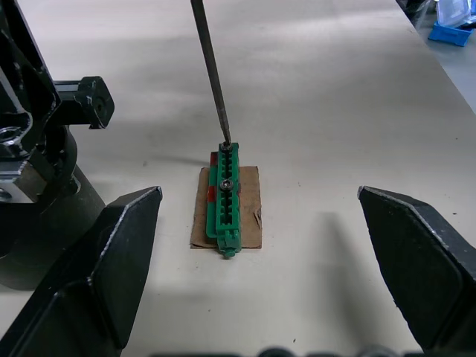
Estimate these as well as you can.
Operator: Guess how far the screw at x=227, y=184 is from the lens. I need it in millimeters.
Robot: It's 111 mm away.
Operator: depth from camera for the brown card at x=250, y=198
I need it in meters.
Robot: It's roughly 0.12 m from the lens.
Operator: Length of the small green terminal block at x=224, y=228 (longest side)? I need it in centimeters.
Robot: close to 5 cm
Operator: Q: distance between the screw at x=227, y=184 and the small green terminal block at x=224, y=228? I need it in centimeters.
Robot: I get 2 cm.
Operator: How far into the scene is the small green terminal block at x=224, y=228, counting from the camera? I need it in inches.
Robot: 4 in, roughly.
